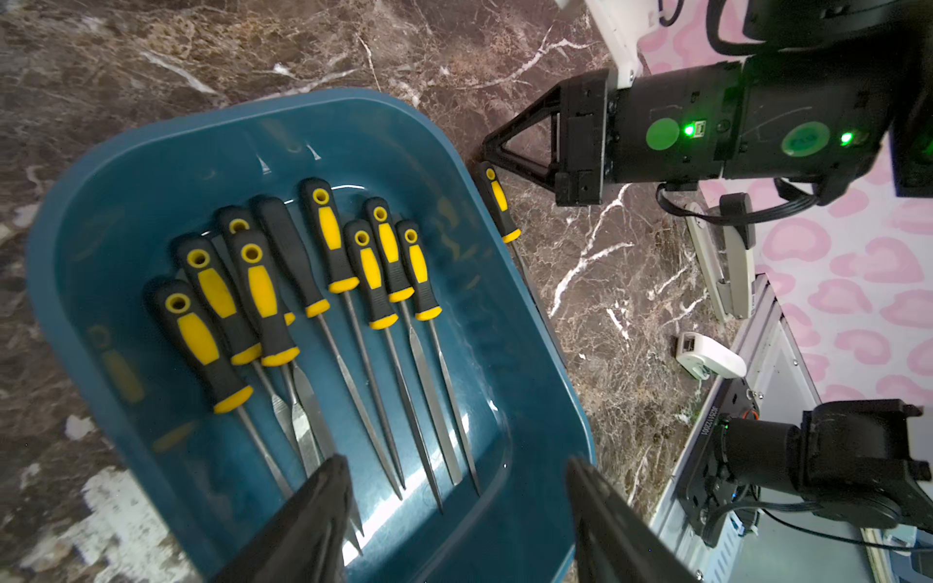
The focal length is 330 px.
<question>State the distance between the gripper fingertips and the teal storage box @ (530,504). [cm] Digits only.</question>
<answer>13</answer>
